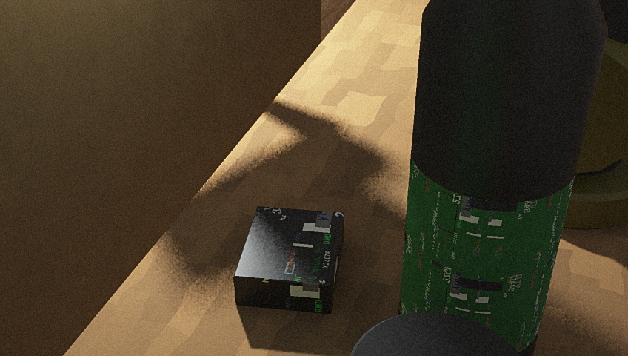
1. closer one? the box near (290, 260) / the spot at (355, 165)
Pretty sure it's the box near (290, 260).
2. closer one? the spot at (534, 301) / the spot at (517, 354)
Pretty sure it's the spot at (517, 354).
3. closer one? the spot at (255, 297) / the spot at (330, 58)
Pretty sure it's the spot at (255, 297).
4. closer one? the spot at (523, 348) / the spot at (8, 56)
Pretty sure it's the spot at (523, 348).
